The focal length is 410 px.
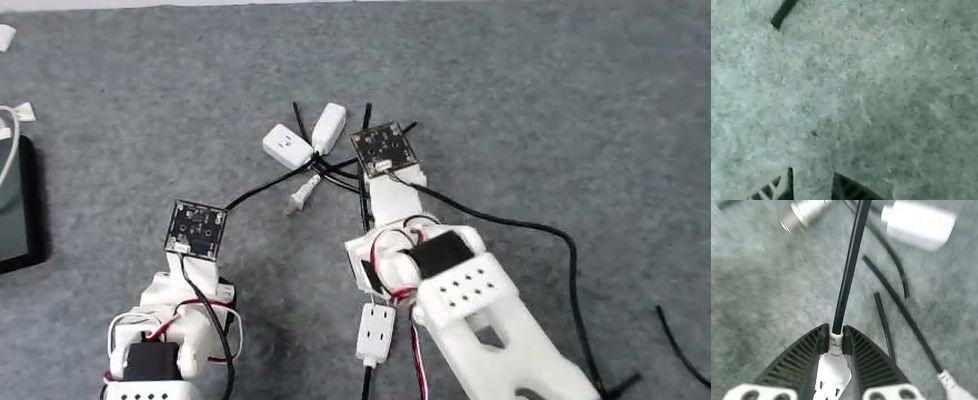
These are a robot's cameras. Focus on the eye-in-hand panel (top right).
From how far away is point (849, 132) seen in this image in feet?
0.477

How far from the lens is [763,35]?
0.513 feet

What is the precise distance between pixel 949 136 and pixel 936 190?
20 mm

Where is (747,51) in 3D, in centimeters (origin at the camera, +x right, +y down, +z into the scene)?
(-3.7, -1.8, 15.5)

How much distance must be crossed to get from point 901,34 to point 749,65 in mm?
58

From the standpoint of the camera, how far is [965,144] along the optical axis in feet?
0.469

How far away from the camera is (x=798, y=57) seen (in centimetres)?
15.4

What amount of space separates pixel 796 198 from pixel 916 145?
1.81 inches

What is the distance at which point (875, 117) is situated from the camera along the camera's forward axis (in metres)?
0.147

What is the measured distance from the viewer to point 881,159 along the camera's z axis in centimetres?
14.3

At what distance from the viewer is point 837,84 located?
15.0 centimetres

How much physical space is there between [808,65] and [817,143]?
0.098 feet

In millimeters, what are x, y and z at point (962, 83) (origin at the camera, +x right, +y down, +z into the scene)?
(42, -6, 148)

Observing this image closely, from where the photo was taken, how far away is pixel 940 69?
15.0 cm

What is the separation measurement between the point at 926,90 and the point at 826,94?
3.6cm

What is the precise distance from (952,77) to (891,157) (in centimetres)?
3.7

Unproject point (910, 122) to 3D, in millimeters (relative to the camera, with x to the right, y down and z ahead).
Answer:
(23, 8, 145)

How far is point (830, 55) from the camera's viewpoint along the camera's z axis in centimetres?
15.3
